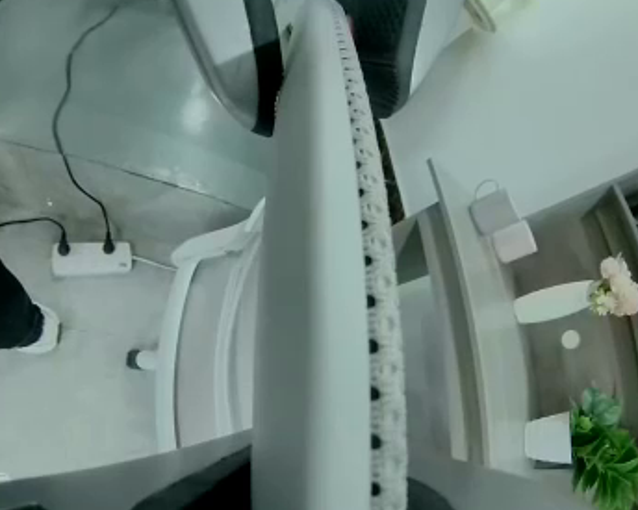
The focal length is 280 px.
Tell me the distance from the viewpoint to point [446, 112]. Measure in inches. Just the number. 43.5
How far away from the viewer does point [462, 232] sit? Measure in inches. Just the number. 20.1
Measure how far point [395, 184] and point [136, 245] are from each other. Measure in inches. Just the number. 41.4
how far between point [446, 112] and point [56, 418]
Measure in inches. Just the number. 66.2
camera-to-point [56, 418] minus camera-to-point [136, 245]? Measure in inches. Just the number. -12.5
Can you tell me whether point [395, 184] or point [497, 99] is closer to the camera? point [497, 99]
